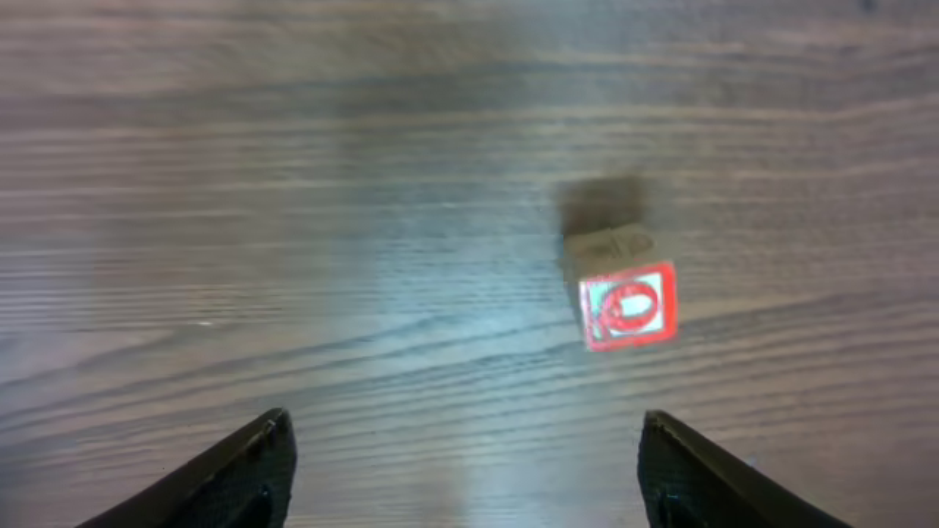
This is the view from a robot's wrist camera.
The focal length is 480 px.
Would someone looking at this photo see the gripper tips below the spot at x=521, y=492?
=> no
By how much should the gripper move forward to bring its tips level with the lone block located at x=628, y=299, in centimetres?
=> about 6.1 cm
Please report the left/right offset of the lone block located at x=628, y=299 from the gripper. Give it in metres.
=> 0.051 m to the right
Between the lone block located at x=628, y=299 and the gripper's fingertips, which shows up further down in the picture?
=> the gripper's fingertips
